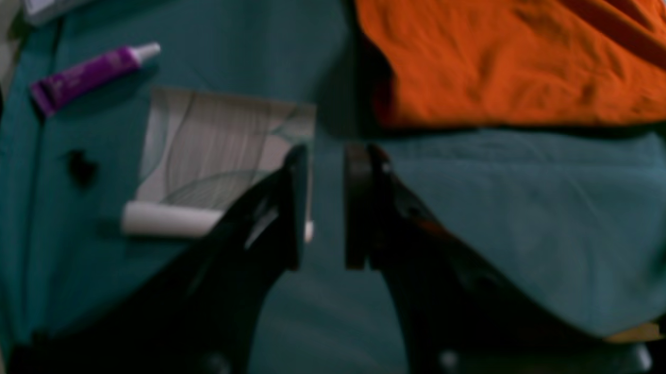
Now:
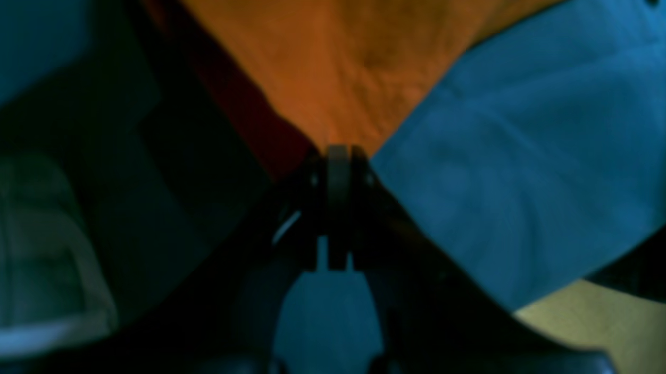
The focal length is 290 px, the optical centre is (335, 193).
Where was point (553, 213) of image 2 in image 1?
[613, 262]
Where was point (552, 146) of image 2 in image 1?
[615, 212]
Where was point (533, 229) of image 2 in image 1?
[597, 270]
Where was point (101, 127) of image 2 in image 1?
[332, 100]
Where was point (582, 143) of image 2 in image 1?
[637, 218]
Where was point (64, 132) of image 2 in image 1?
[311, 95]
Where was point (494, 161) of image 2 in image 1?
[572, 208]
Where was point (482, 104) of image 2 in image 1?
[567, 166]
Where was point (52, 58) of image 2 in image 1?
[316, 54]
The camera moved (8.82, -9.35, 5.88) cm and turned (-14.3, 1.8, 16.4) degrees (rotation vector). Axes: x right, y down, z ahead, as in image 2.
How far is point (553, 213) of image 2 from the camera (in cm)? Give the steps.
In image 1: (613, 262)
Lens distortion: small
With the camera's turn undone = (613, 262) rotated by (14.3, -1.8, -16.4) degrees = (595, 111)
Disparity in y = 111 - 213 = -102 px
Pixels from centre = 111 - 193 = -82 px
Depth = (focal length * move down - pixels from centre * move ahead) / disparity = (290 * (-9.35) - (-82) * 5.88) / (-102) = (-2711.5 - (-482.16)) / (-102) = -2229.34 / (-102) = 21.9 cm
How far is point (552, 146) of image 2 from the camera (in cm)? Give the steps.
In image 1: (615, 212)
Lens distortion: small
With the camera's turn undone = (615, 212) rotated by (14.3, -1.8, -16.4) degrees = (595, 59)
Disparity in y = 59 - 146 = -87 px
Pixels from centre = 59 - 193 = -134 px
Depth = (focal length * move down - pixels from centre * move ahead) / disparity = (290 * (-9.35) - (-134) * 5.88) / (-87) = (-2711.5 - (-787.92)) / (-87) = -1923.58 / (-87) = 22.1 cm
